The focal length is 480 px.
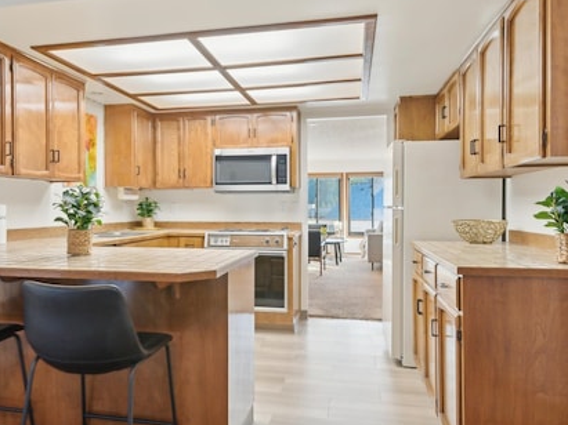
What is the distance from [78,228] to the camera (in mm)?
2297

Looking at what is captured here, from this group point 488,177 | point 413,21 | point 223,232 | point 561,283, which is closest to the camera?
point 561,283

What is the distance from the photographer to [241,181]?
15.4 ft

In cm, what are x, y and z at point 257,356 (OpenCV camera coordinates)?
(-21, 110, 365)

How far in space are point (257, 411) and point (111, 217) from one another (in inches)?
107

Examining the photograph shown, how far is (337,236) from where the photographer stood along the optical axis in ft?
37.6

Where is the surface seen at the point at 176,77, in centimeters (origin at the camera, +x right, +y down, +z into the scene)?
(-78, -97, 341)

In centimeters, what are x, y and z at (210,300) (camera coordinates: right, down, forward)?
(-32, 38, 207)

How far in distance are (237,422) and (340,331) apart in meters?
2.39

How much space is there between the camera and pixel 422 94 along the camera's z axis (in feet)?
13.6

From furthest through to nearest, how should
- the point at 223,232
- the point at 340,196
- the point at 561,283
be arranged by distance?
1. the point at 340,196
2. the point at 223,232
3. the point at 561,283

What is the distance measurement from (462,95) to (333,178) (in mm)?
8408

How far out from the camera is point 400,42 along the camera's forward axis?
2823mm

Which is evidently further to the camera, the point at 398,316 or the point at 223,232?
the point at 223,232

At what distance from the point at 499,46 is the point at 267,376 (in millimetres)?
2358

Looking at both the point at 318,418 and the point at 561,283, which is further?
the point at 318,418

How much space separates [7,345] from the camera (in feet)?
7.28

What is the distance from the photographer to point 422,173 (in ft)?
11.2

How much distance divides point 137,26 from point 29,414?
2030 mm

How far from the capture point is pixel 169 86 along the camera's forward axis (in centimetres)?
364

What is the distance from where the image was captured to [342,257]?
1044 centimetres

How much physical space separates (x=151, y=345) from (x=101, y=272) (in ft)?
1.11

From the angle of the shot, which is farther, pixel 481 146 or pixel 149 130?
pixel 149 130
